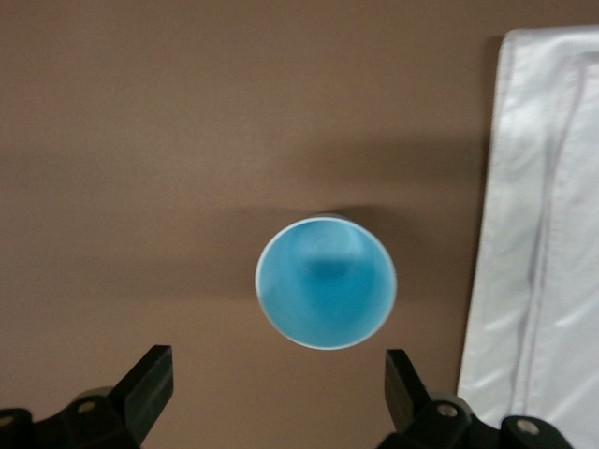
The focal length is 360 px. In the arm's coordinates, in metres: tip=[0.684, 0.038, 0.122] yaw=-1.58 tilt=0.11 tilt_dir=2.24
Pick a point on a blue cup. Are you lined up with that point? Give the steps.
Blue cup: pixel (325, 273)
Going straight down, the gripper lands at: (295, 310)
Error right in the image ~ 0.017 m
Error up in the image ~ 0.008 m
Image right, in the arm's axes = (cos(yaw), sin(yaw)) = (cos(-1.58), sin(-1.58)) = (-0.009, -1.000)
Image up, in the arm's axes = (-sin(yaw), cos(yaw)) = (1.000, -0.009)
Move = error right * image right + error up * image up = 0.017 * (-0.009, -1.000) + 0.008 * (1.000, -0.009) = (0.008, -0.017) m
Goal = tip + move = (0.684, 0.038) + (0.008, -0.017) = (0.692, 0.021) m
Distance to move = sqrt(0.008**2 + (-0.017)**2) = 0.019 m
Lined up (within 0.02 m)? 0.019 < 0.02, so yes
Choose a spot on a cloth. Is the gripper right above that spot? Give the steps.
Cloth: pixel (531, 350)
Going straight down, the gripper lands at: (295, 310)
Error right in the image ~ 0.175 m
Error up in the image ~ -0.052 m
Image right, in the arm's axes = (cos(yaw), sin(yaw)) = (cos(-1.58), sin(-1.58)) = (-0.009, -1.000)
Image up, in the arm's axes = (-sin(yaw), cos(yaw)) = (1.000, -0.009)
Move = error right * image right + error up * image up = 0.175 * (-0.009, -1.000) + (-0.052) * (1.000, -0.009) = (-0.054, -0.175) m
Goal = tip + move = (0.684, 0.038) + (-0.054, -0.175) = (0.630, -0.137) m
Distance to move = sqrt((-0.054)**2 + (-0.175)**2) = 0.183 m
Lined up (within 0.02 m)? 0.183 >= 0.02, so no
